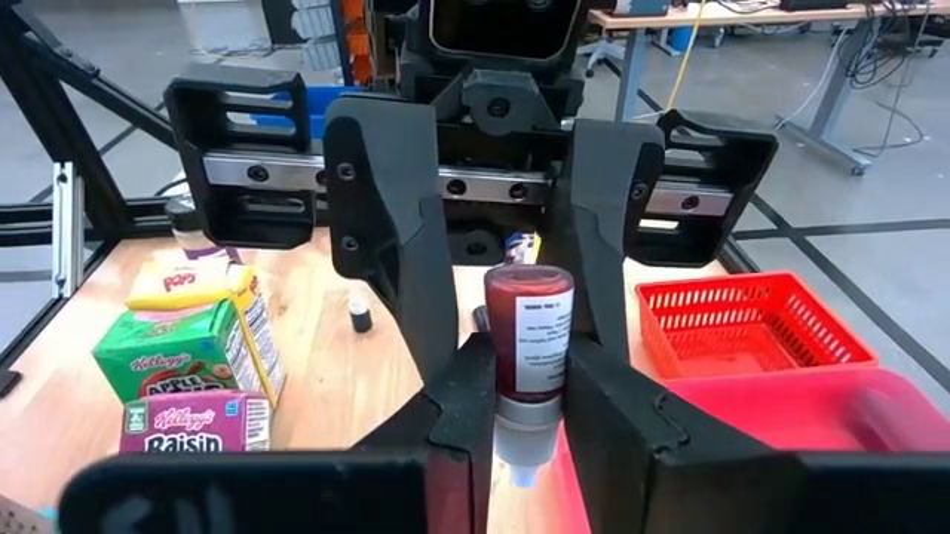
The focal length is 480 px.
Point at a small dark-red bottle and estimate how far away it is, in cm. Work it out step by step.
Pixel: (529, 289)
Edges: (490, 333), (569, 333)
Size in pixels = 569 - 490 = 79 px
Physical size ≈ 1.6 cm
Depth = focal length · physical size / size in pixels = 480 · 1.6 / 79 = 9.7 cm
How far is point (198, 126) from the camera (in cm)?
14.2
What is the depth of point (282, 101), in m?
0.14
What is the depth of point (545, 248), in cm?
15.8
